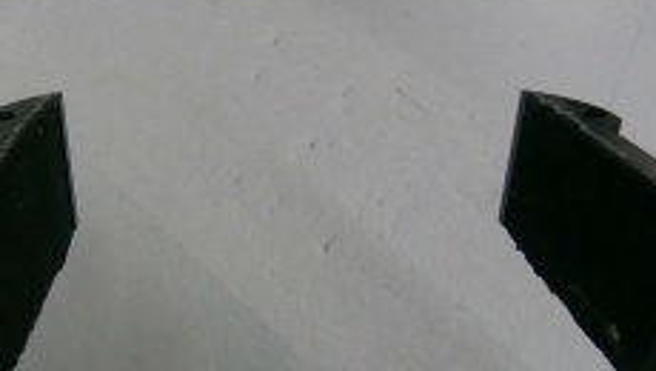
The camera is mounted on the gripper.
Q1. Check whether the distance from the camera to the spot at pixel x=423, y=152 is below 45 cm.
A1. Yes.

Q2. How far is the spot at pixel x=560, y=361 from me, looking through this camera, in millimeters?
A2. 171 mm.

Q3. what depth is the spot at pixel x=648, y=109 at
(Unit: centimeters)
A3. 26.2 cm.

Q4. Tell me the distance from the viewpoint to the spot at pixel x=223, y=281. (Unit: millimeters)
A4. 144 mm.

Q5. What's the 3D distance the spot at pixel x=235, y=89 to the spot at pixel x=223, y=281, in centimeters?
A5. 6.3 cm.

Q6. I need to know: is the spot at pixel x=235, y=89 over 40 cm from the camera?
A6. No.

